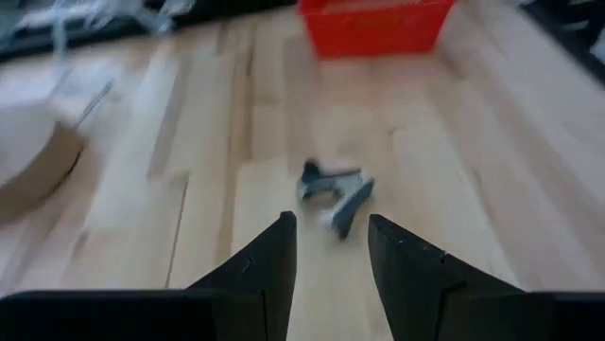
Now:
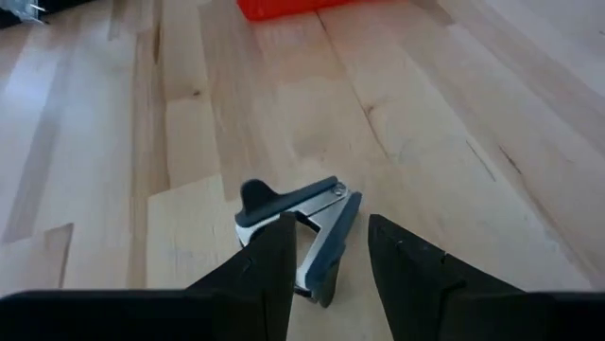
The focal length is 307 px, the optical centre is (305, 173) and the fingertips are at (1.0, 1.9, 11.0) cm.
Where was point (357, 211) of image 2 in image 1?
[370, 190]
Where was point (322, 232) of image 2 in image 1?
[347, 196]
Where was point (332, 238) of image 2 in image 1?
[352, 200]
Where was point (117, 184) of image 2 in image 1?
[219, 153]
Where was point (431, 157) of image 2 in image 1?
[425, 169]
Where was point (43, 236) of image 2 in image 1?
[168, 181]
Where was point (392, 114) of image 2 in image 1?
[406, 137]
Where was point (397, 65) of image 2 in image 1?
[416, 105]
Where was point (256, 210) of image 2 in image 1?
[307, 182]
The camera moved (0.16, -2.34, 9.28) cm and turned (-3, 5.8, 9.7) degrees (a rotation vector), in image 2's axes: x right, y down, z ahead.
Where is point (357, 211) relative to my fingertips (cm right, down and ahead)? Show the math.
Same point in image 1: (370, 190)
Lens distortion: small
Corrected for the turn = (370, 190) rotated by (3, -5.8, -9.7) degrees = (339, 165)
Parallax in y = 165 - 211 = -46 px
Pixels from centre = 165 - 173 = -8 px
Depth = (focal length * move down - pixels from centre * move ahead) / parallax = (307 * (-2.34) - (-8) * 9.28) / (-46) = (-718.38 - (-74.24)) / (-46) = -644.14 / (-46) = 14.0 cm
Right of the camera = (x - centre x) * depth / focal length = (357 - 305) * 14.0 / 307 = 2.4 cm
Down from the camera = (y - centre y) * depth / focal length = (211 - 173) * 14.0 / 307 = 1.7 cm
Offset = (right, down, depth) - fingertips = (2.4, 1.7, 14.0) - (1.0, 1.9, 11.0) = (1.4, -0.2, 3.0) cm
Between the fingers? no
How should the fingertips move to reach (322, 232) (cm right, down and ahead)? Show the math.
Same point in image 1: (347, 196)
Lens distortion: small
Corrected for the turn = (347, 196) rotated by (3, -5.8, -9.7) degrees = (318, 175)
Parallax in y = 175 - 232 = -57 px
Pixels from centre = 175 - 173 = 2 px
Depth = (focal length * move down - pixels from centre * move ahead) / parallax = (307 * (-2.34) - 2 * 9.28) / (-57) = (-718.38 - 18.56) / (-57) = -736.94 / (-57) = 12.9 cm
Right of the camera = (x - centre x) * depth / focal length = (322 - 305) * 12.9 / 307 = 0.7 cm
Down from the camera = (y - centre y) * depth / focal length = (232 - 173) * 12.9 / 307 = 2.5 cm
Offset = (right, down, depth) - fingertips = (0.7, 2.5, 12.9) - (1.0, 1.9, 11.0) = (-0.3, 0.6, 1.9) cm
Between the fingers? no
